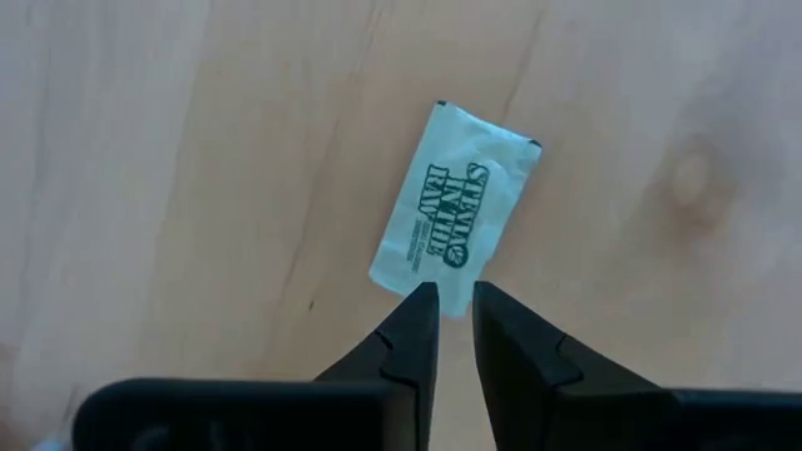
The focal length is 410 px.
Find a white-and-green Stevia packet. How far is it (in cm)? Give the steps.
Pixel: (474, 160)
Opposite edges: (401, 188), (501, 232)
Size in the image = √((501 − 401)² + (232 − 188)²) = 109 px
Real size ≈ 3.5 cm
Depth = focal length × real size / size in the image = 410 × 3.5 / 109 = 13.2 cm
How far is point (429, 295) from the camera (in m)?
0.095
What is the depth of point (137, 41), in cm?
12.7
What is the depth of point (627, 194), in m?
0.128
